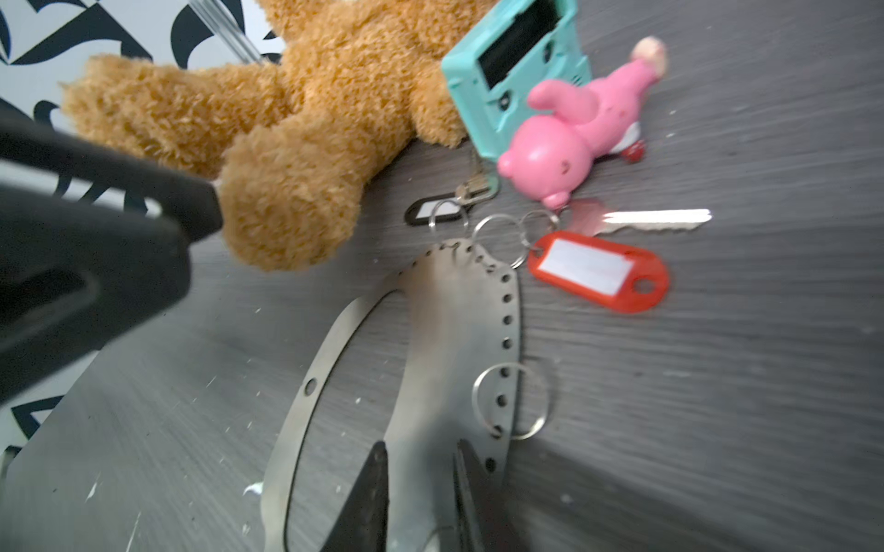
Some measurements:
If you index the photo as a matrix with rows counted from the top, does the red tag seen at (615, 274) sit in a later row than the teal toy?
Yes

An instruction says 'move ___ from the tan teddy bear to reach the teal toy' in the camera's view. Which word would make it wrong, right or left?
Left

If you traced a finger across the picture starting from its right side, would it hit the red tag seen at (615, 274) after the tan teddy bear?
No

If the camera faces along -z, as in OpenGL, which would have the smaller z coordinate, the red tag seen at (615, 274) or the tan teddy bear?
The tan teddy bear

When rendering a z-buffer whose values increase with distance from the camera, which has the larger value, the tan teddy bear or the red tag seen at (615, 274)?
The tan teddy bear

